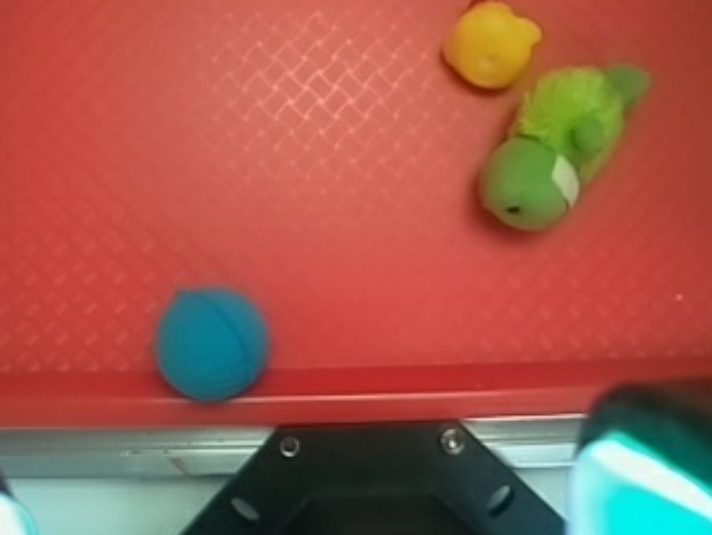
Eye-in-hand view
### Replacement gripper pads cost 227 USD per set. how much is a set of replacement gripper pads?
227 USD

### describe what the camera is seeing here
A wrist or gripper camera looks down at a red textured surface holding a blue ball, a small yellow toy and a green toy animal, with dark gripper parts along the bottom edge.

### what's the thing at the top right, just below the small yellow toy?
a green toy animal

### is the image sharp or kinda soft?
It's a bit soft and blurry overall.

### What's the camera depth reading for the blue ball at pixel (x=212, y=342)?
10.5 inches

